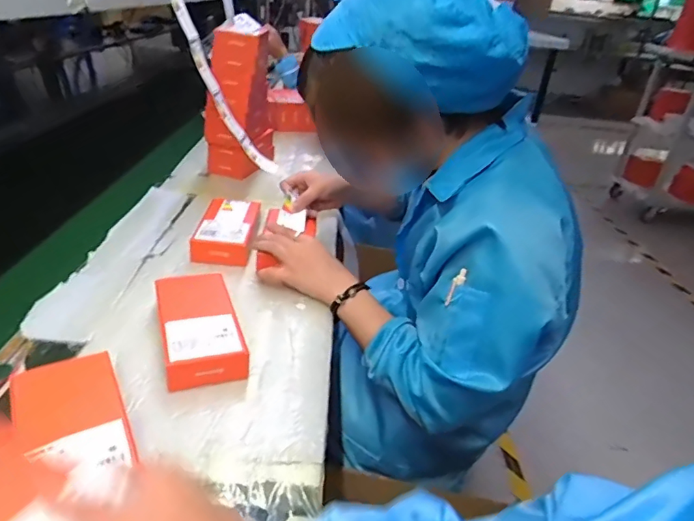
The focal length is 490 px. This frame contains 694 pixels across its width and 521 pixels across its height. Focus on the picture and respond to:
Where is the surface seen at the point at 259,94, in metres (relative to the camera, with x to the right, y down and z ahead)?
(-0.205, -0.390, 1.159)

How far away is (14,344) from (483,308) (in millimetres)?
580

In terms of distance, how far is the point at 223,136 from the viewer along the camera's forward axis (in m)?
1.178

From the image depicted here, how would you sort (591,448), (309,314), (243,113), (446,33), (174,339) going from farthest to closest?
(591,448) > (243,113) > (309,314) > (174,339) > (446,33)

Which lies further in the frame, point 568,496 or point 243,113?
point 243,113

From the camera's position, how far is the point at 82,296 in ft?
2.343

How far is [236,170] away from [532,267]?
84.0 centimetres

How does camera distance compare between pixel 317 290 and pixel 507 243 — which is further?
pixel 317 290

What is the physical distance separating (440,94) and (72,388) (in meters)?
0.508

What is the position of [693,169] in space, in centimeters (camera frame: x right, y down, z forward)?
(161.7, -42.2, 229.8)

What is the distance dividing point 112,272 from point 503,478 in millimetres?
1191

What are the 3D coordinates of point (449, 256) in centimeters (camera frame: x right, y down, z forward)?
(12.7, -0.5, 60.8)

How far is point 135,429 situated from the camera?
0.518 metres

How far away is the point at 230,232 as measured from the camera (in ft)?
2.874

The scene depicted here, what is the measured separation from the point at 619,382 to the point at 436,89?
1.975m

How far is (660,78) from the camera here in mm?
2115

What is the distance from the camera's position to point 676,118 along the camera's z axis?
7.186 ft

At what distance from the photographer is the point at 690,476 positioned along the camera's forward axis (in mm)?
283

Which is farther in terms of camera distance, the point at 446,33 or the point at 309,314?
the point at 309,314

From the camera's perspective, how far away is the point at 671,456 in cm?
196.2

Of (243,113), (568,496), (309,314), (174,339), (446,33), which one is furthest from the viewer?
(243,113)

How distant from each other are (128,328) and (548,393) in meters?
2.014

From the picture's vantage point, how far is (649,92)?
2.204 metres
